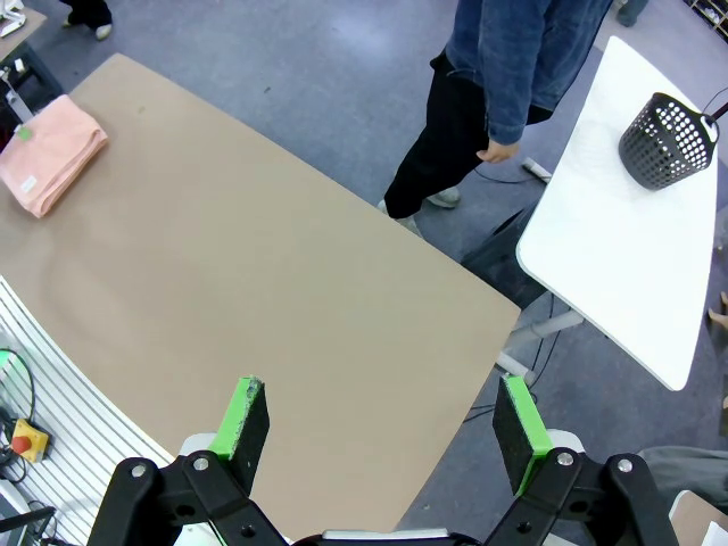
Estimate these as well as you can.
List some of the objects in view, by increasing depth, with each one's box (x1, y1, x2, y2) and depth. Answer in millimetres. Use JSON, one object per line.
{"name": "folded pink towel", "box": [0, 96, 108, 217], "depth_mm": 683}
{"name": "white table", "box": [0, 275, 220, 546], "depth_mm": 715}
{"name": "black plastic basket", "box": [619, 93, 719, 190], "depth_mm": 797}
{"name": "white table", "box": [516, 38, 718, 390], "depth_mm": 891}

